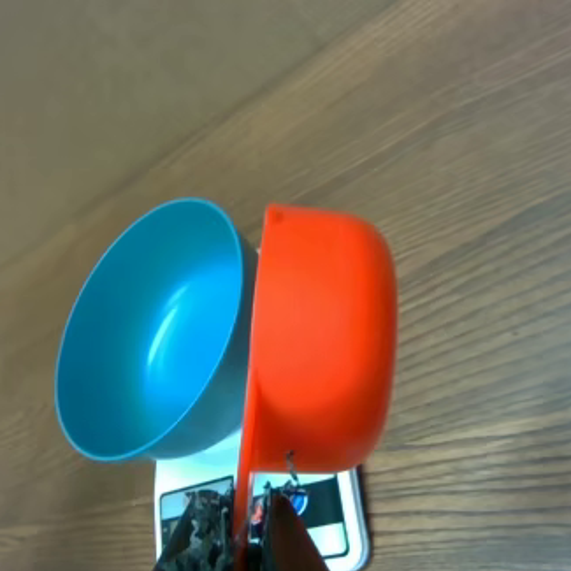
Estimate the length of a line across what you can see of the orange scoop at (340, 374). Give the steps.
Real size: about 2.4 cm
Opposite edges: (249, 365), (391, 379)
Apparent size = sqrt((391 - 249)^2 + (379 - 365)^2) = 143 px
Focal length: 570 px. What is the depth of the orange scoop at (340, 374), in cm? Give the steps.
Depth = focal length * real size / apparent size = 570 * 2.4 / 143 = 9.6 cm
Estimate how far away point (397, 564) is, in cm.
29.4
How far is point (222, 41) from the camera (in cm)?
51.8
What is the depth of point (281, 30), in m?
0.506
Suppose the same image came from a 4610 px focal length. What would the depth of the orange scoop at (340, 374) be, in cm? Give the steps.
Depth = focal length * real size / apparent size = 4610 * 2.4 / 143 = 77.4 cm
